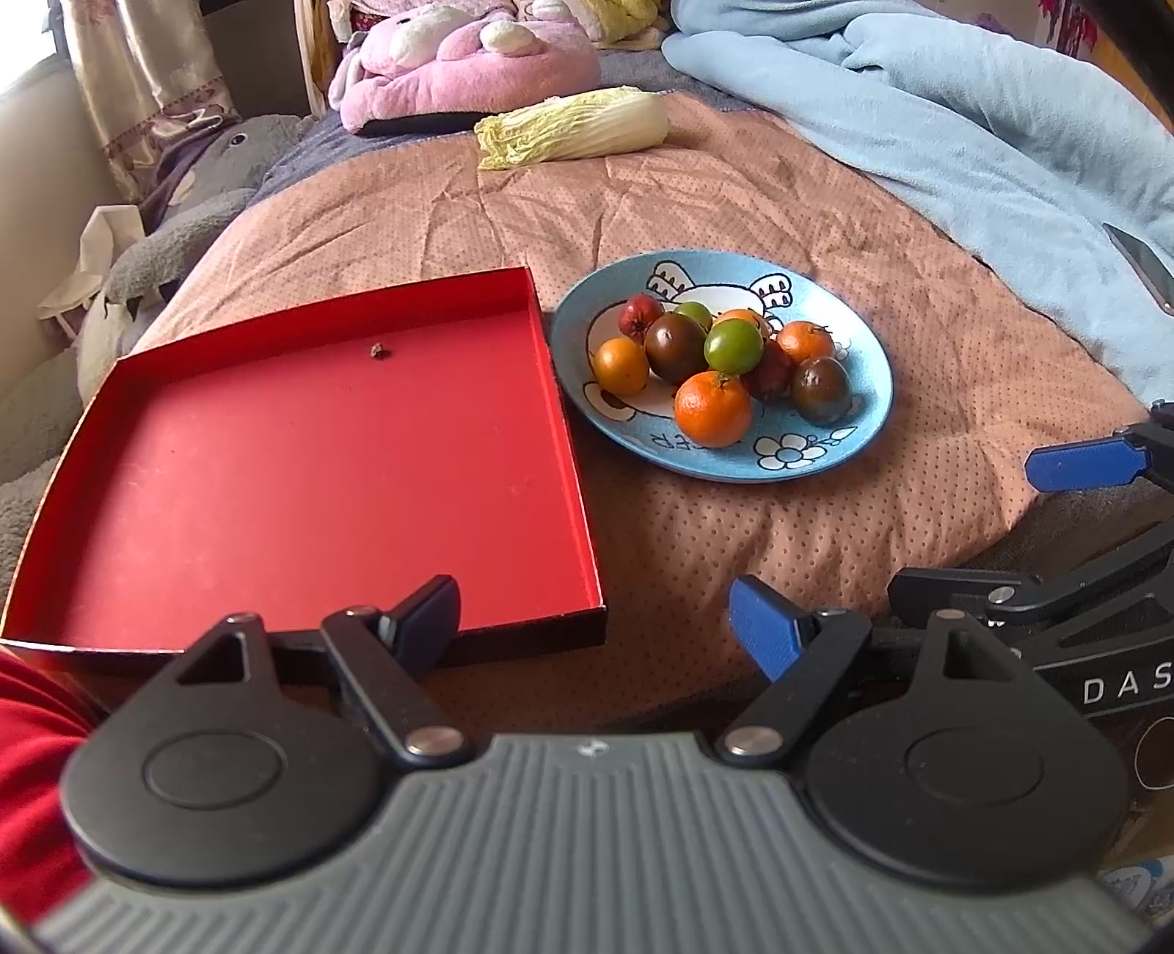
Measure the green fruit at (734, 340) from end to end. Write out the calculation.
Physical size: about 3.1 cm
Endpoints: (734, 318), (734, 376)
Size in pixels = 376 - 318 = 58 px
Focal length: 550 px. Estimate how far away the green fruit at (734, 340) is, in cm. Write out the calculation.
Distance = focal length * physical size / size in pixels = 550 * 3.1 / 58 = 29.4 cm
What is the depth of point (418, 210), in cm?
45.8
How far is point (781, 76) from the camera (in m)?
0.54
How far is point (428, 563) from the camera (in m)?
0.23
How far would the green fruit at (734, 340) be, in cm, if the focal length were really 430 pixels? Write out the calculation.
Distance = focal length * physical size / size in pixels = 430 * 3.1 / 58 = 23.0 cm
